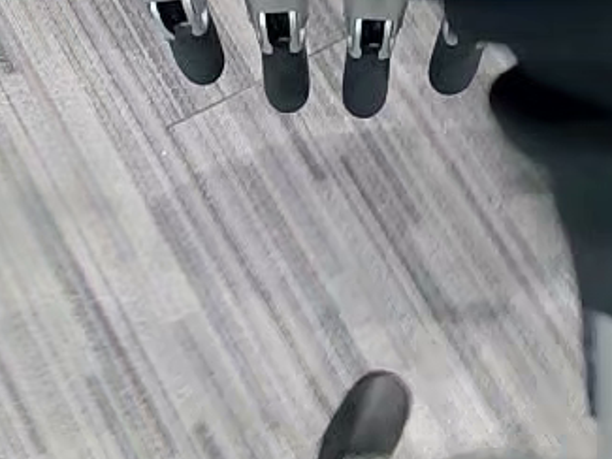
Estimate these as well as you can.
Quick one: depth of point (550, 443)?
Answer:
About 0.569 meters.
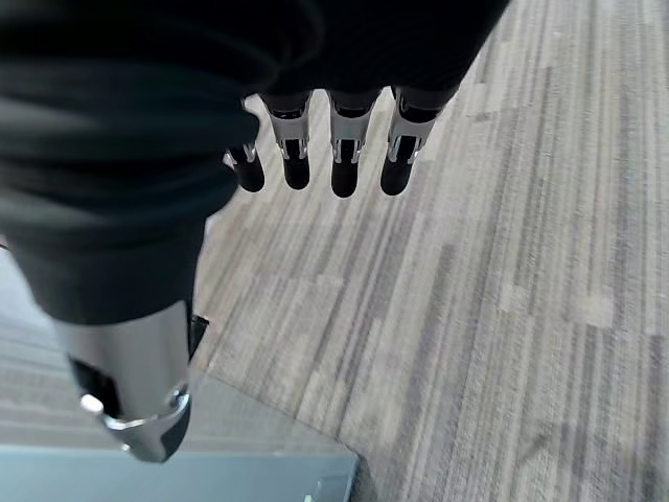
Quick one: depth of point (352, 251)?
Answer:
About 0.754 meters.
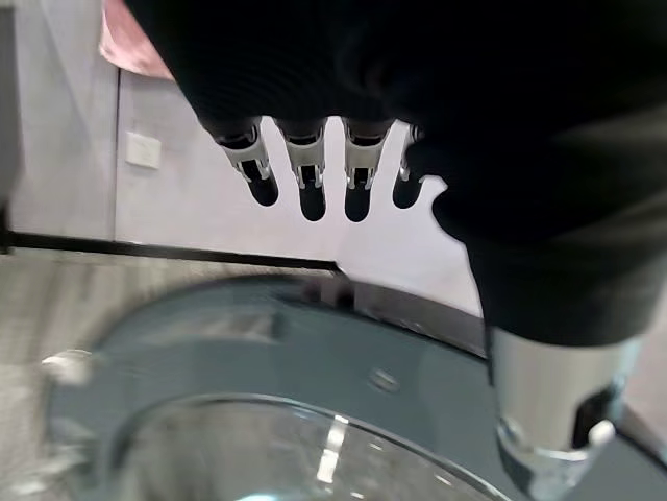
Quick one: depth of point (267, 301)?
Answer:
About 0.146 meters.
